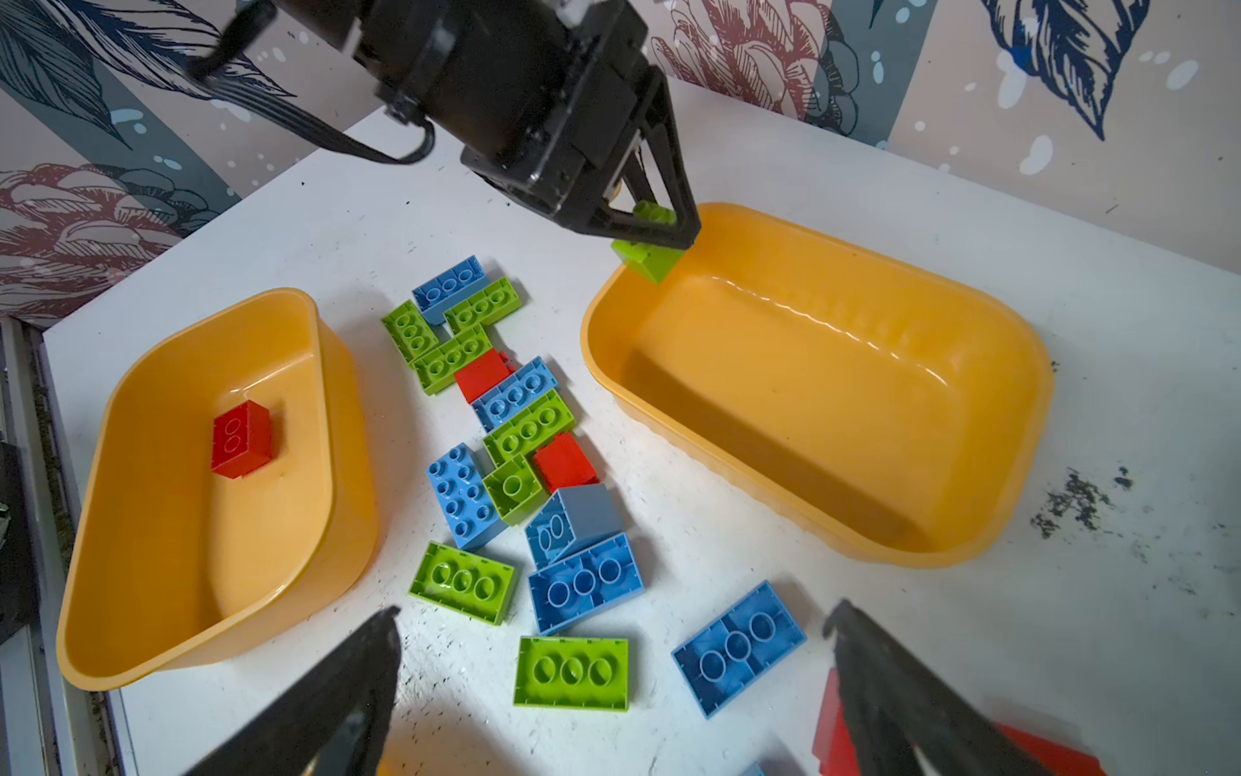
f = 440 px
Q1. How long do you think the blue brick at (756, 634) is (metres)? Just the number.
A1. 0.064

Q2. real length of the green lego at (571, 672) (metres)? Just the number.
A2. 0.063

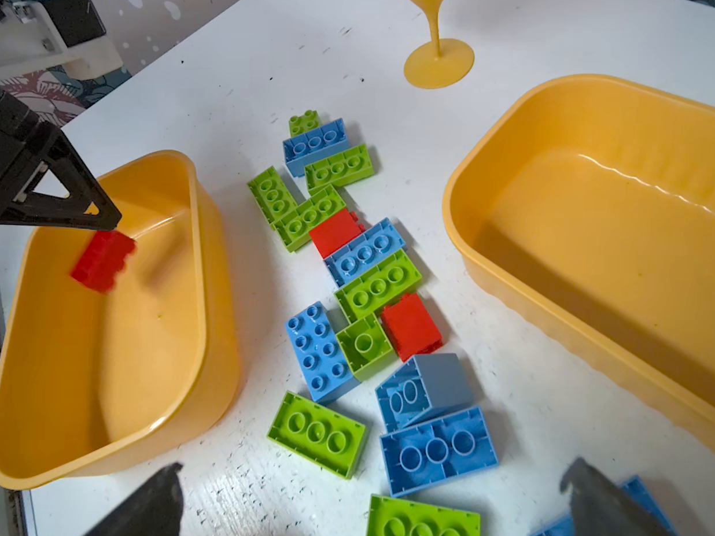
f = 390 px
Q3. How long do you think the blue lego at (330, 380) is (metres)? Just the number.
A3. 0.065

